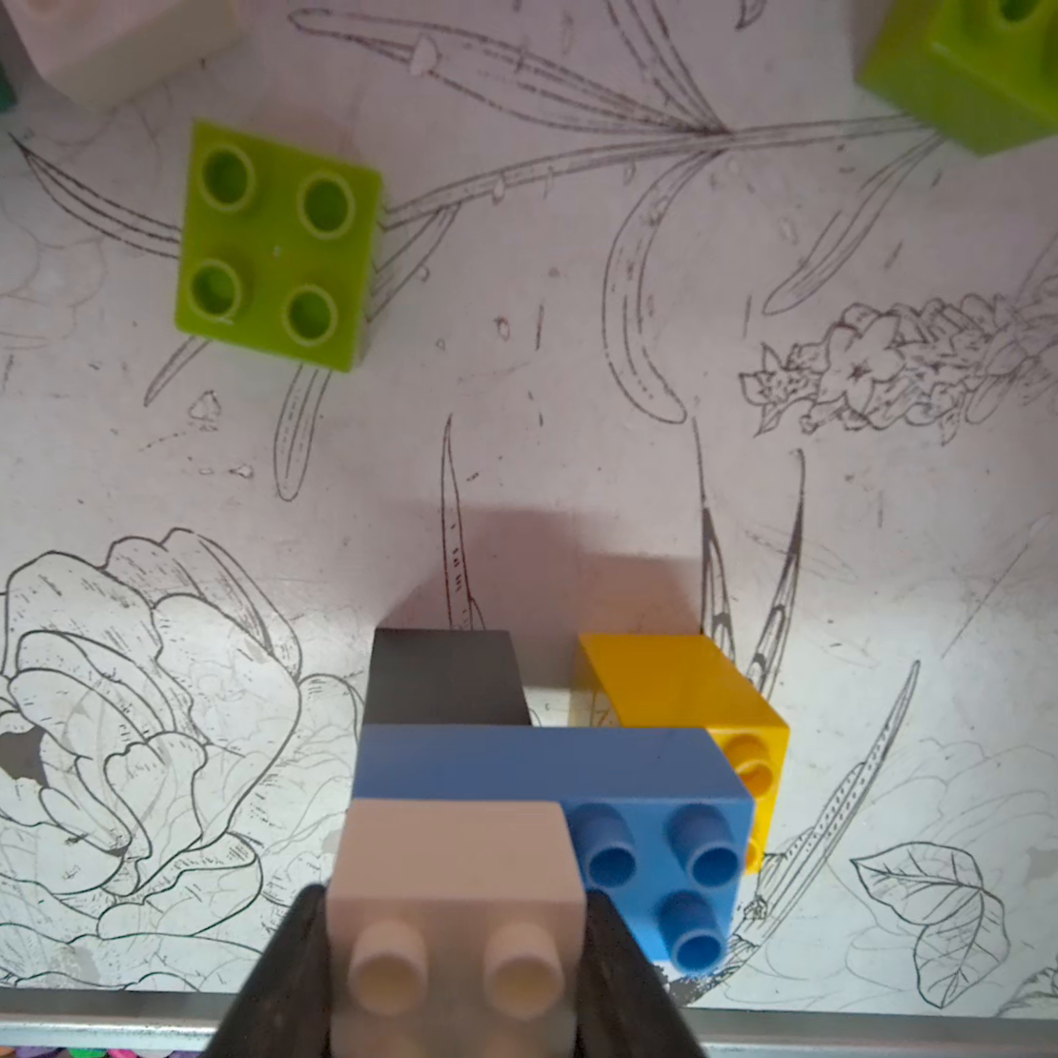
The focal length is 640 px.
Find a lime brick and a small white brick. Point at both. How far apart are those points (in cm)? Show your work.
Lime brick: pixel (279, 220), depth ≈ 10.7 cm
Small white brick: pixel (457, 903), depth ≈ 7.6 cm
Difference in the image plane ≈ 9.6 cm
Depth difference = 10.7 - 7.6 = 3.1 cm
Total distance = √(difference in the image plane² + depth difference²) = √(9.6² + 3.1²) = 10.1 cm
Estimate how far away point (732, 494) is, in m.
0.145
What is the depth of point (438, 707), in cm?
12.1
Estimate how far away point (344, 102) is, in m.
0.120
